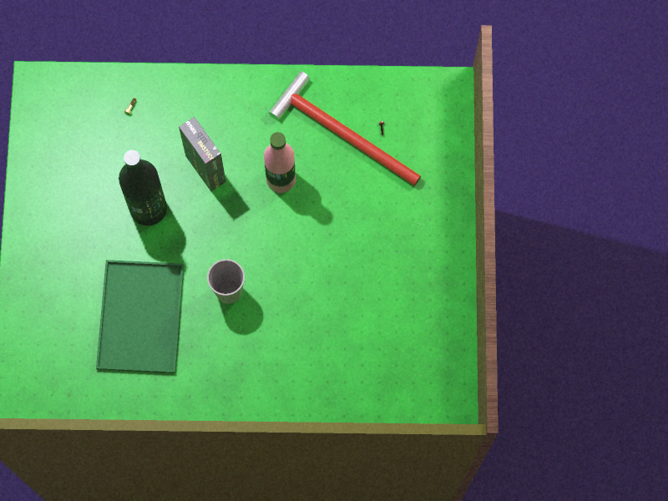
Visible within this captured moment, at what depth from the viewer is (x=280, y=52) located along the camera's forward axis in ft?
14.727

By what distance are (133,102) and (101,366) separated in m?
0.557

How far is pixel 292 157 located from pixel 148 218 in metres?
0.319

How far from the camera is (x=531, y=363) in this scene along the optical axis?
13.946ft

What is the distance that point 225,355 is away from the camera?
332.6cm

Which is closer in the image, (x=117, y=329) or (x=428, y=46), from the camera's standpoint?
(x=117, y=329)

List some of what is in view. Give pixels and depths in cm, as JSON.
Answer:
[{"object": "tray", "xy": [139, 316], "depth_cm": 334.4}]

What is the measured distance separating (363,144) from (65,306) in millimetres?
681

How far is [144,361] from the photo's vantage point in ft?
10.886

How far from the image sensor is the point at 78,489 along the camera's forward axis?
3836mm

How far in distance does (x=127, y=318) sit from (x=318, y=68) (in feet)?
2.153

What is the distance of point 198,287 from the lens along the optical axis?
132.47 inches

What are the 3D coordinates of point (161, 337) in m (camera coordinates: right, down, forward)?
(-0.341, 0.172, 3.332)

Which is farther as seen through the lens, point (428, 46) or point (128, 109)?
point (428, 46)

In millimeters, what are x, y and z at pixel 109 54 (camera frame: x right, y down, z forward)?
(-596, -520, 4484)

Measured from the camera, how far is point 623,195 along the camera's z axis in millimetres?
4379

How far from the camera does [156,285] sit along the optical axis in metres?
3.363
